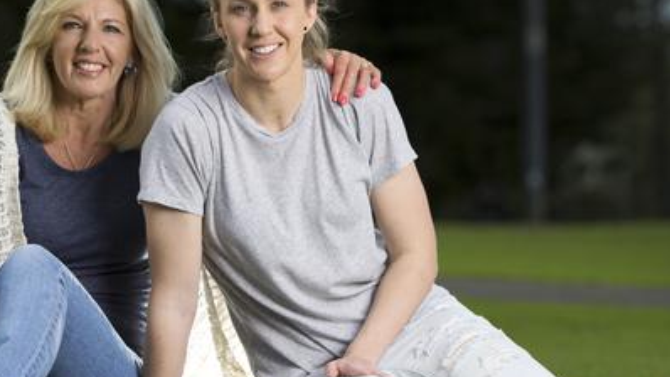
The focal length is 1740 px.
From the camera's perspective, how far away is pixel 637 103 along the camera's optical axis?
51226 millimetres

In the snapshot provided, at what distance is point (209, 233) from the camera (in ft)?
15.0

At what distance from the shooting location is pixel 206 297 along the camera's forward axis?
5000 millimetres

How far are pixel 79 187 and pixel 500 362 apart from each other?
51.6 inches

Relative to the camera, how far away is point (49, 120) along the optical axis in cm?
496

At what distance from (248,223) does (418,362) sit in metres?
0.59

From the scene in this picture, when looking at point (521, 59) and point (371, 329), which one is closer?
point (371, 329)

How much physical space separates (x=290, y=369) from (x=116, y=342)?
476 mm

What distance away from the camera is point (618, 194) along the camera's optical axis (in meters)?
48.2

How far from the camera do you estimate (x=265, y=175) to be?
15.0ft

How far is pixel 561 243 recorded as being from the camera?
22.7 m

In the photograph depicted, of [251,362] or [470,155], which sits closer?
[251,362]

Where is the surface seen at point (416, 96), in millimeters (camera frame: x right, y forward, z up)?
(1922, 41125, 2161)

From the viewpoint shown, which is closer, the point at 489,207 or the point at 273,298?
the point at 273,298

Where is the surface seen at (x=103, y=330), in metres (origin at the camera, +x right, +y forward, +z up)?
(-0.62, 4.63, -0.38)

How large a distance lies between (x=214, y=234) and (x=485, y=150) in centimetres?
3841

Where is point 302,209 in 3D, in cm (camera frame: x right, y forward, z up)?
(-9, 457, -6)

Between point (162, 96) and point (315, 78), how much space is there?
577mm

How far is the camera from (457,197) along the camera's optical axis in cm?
4352

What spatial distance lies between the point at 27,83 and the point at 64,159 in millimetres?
242

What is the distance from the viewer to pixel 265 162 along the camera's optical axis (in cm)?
457
